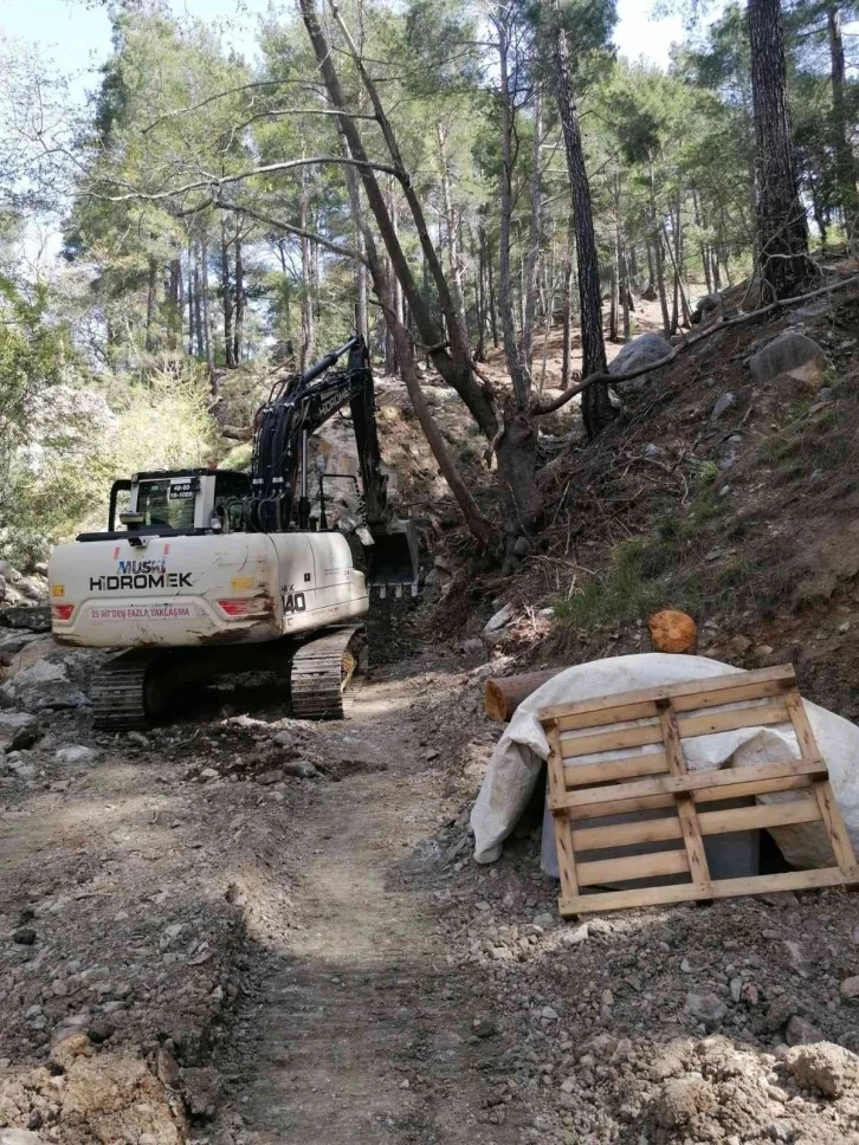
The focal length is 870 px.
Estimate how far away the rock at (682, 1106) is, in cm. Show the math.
Opposite edges: (654, 1120), (709, 1083)
Physical size ≈ 18.8 cm
Size in pixels = √((709 - 654)² + (1120 - 1083)²) = 66 px
Distance from the camera = focal length × physical size / size in pixels = 870 × 18.8 / 66 = 247.8 cm
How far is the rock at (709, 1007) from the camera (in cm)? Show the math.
Opposite edges: (684, 1008), (728, 1008)
Physical size ≈ 14.9 cm
Size in pixels = 728 - 684 = 44 px
Distance from the camera = focal length × physical size / size in pixels = 870 × 14.9 / 44 = 294.6 cm
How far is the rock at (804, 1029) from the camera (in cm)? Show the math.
Opposite edges: (784, 1034), (823, 1035)
Physical size ≈ 12.1 cm
Size in pixels = √((823 - 784)² + (1035 - 1034)²) = 39 px
Distance from the camera = focal length × physical size / size in pixels = 870 × 12.1 / 39 = 269.9 cm
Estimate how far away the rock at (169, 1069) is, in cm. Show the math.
Opposite edges: (157, 1050), (175, 1084)
Physical size ≈ 12.5 cm
Size in pixels = √((175 - 157)² + (1084 - 1050)²) = 38 px
Distance from the camera = focal length × physical size / size in pixels = 870 × 12.5 / 38 = 286.2 cm
